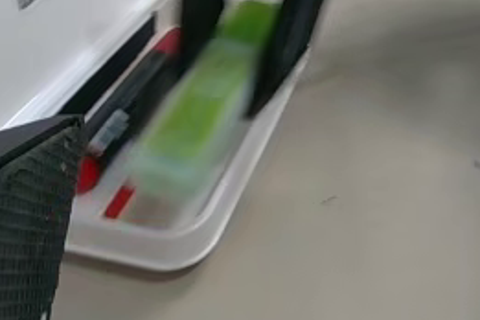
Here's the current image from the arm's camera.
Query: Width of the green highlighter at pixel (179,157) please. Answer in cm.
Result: 2.7 centimetres
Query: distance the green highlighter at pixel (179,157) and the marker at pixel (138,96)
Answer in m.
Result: 0.067 metres
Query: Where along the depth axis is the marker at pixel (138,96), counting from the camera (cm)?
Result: 30.1 centimetres
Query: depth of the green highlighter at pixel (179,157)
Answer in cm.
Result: 24.3 centimetres
